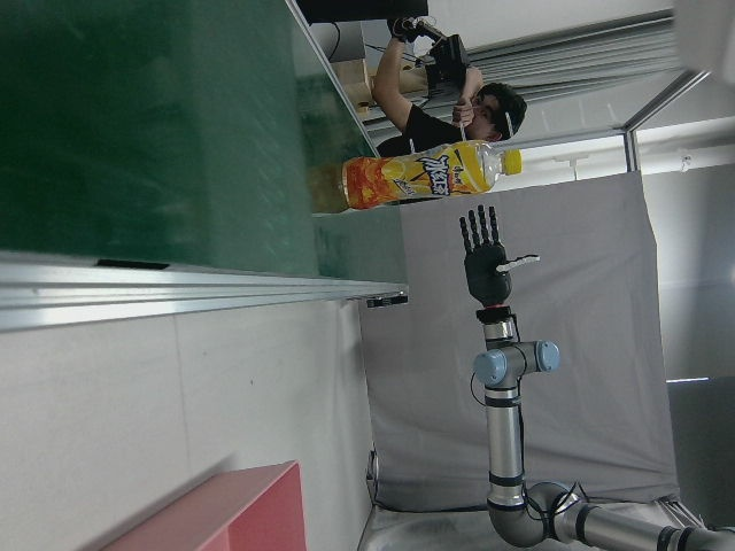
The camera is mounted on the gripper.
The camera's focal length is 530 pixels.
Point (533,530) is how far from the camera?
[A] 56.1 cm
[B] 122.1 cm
B
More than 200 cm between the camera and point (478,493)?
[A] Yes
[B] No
B
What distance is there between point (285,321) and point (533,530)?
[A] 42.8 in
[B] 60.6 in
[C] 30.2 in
C
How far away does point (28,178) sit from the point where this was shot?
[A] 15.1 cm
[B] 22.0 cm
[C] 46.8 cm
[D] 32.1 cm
A
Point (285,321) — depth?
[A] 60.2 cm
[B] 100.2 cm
B
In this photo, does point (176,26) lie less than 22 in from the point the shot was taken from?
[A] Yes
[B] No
A
